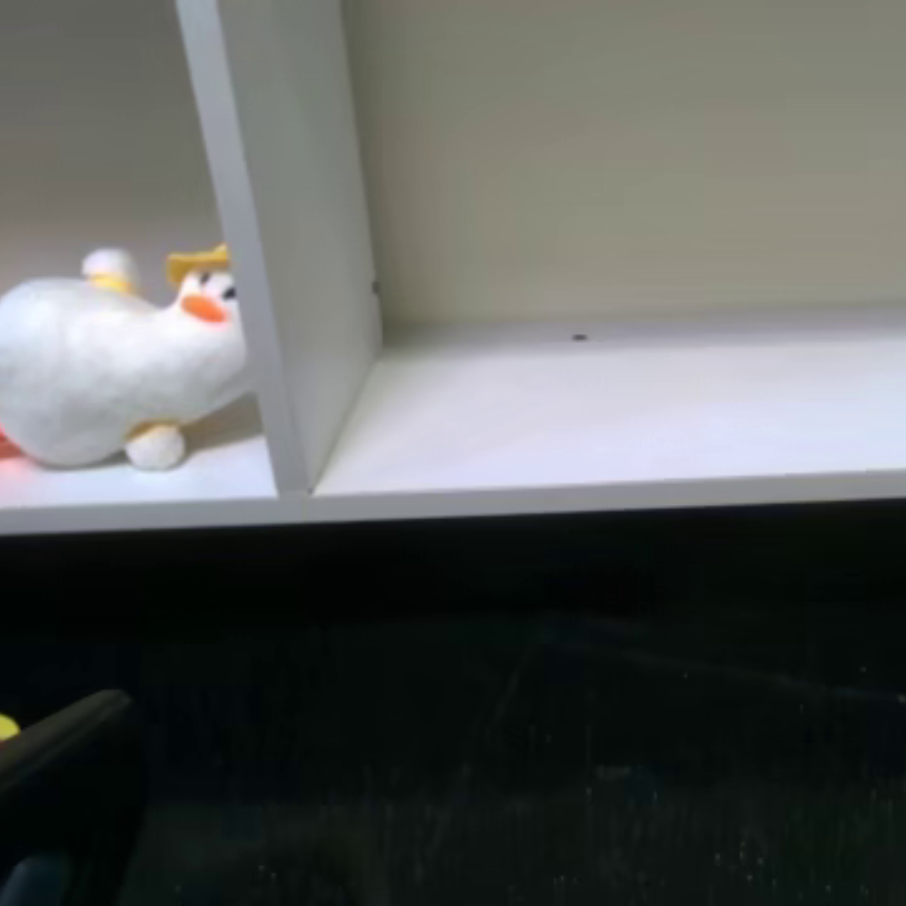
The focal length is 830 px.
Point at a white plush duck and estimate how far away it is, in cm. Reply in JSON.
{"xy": [104, 366], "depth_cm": 31.6}
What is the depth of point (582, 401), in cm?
37.3
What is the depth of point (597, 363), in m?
0.41
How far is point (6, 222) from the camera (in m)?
0.42
